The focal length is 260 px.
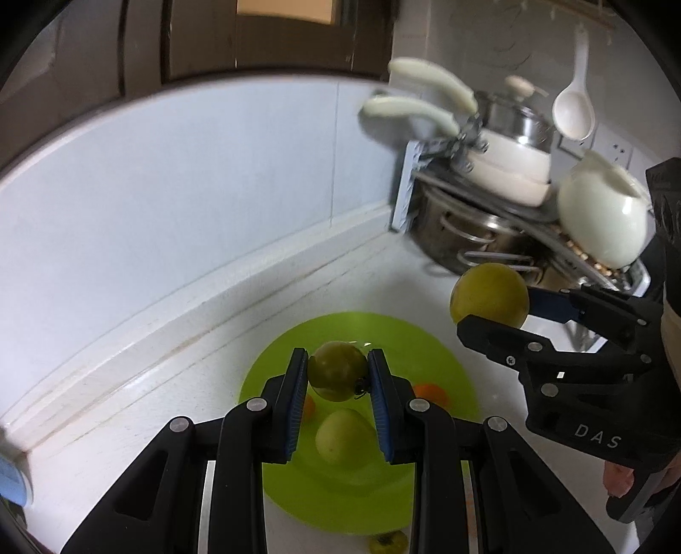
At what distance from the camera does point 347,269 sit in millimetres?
374

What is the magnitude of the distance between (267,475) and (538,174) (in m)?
0.456

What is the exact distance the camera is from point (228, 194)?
0.748 feet

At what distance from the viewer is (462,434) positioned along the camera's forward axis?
63mm

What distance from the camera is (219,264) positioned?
0.870 ft

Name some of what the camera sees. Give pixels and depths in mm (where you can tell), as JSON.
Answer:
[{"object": "small green fruit", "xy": [336, 375], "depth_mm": 105}, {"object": "lime-green plate", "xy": [341, 482], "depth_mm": 172}, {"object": "pale green fruit", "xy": [341, 435], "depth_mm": 166}, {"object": "white jar", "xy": [605, 222]}]

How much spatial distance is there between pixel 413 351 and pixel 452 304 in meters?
0.130

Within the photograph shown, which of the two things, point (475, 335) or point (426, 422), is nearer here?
point (426, 422)

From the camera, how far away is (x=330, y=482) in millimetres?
171

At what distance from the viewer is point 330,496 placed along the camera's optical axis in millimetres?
158

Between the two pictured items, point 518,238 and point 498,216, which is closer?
point 498,216

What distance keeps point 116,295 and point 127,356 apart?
0.227ft

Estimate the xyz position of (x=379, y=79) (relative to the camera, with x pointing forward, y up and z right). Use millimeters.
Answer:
(335, 354, 72)

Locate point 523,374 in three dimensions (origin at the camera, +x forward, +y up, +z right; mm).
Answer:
(86, -36, 79)

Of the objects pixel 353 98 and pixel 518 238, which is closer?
pixel 353 98

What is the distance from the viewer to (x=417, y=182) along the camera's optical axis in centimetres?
37.6

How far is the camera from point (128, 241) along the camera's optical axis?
173 mm

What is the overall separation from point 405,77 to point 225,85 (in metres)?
0.192
